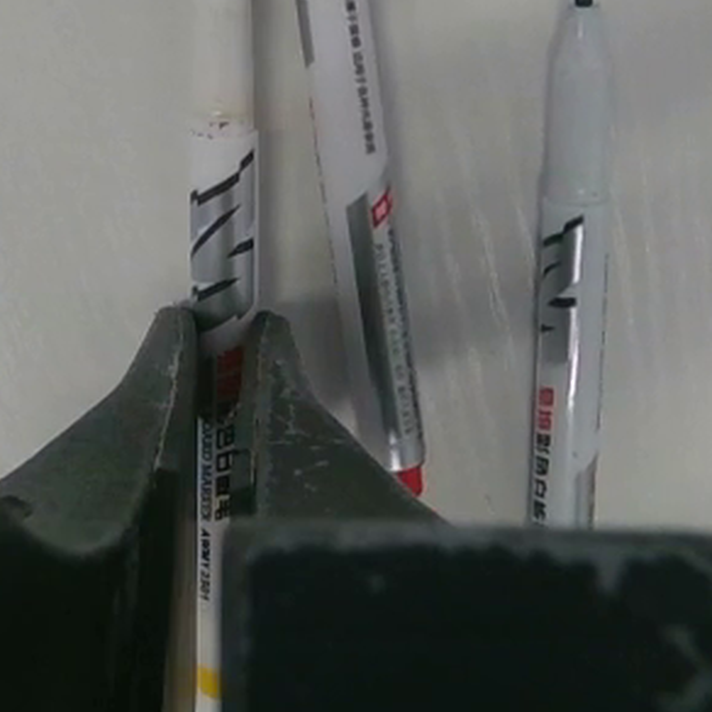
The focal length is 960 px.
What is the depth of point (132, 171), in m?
0.141
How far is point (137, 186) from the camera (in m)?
0.141
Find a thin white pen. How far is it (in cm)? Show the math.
Pixel: (576, 167)
Edge pixels: (540, 257), (608, 260)
Apparent size = sqrt((608 - 540)^2 + (260 - 257)^2) = 68 px
Real size ≈ 1.0 cm
Depth = focal length * real size / apparent size = 960 * 1.0 / 68 = 14.1 cm
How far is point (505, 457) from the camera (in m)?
0.162
